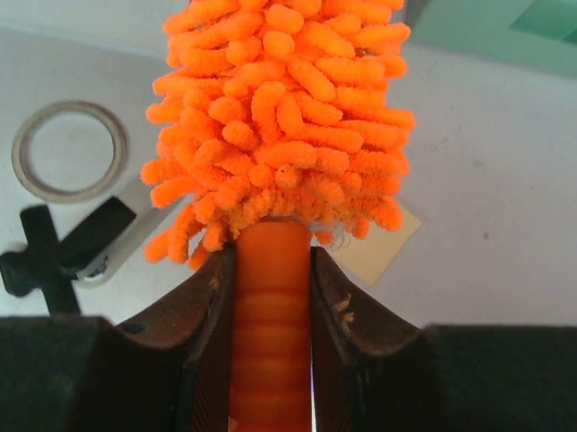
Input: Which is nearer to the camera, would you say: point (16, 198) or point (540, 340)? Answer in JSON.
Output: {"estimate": "point (540, 340)"}
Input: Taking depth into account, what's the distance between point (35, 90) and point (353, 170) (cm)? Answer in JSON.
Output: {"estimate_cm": 36.3}
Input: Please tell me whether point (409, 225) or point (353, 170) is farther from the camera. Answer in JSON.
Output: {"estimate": "point (409, 225)"}
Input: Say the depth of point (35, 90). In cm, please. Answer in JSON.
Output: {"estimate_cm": 38.0}
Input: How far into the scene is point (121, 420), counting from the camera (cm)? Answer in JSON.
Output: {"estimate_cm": 4.5}
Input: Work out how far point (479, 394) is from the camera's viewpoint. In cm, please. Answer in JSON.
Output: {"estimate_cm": 3.2}
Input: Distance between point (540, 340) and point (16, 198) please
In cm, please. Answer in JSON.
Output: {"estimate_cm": 41.1}
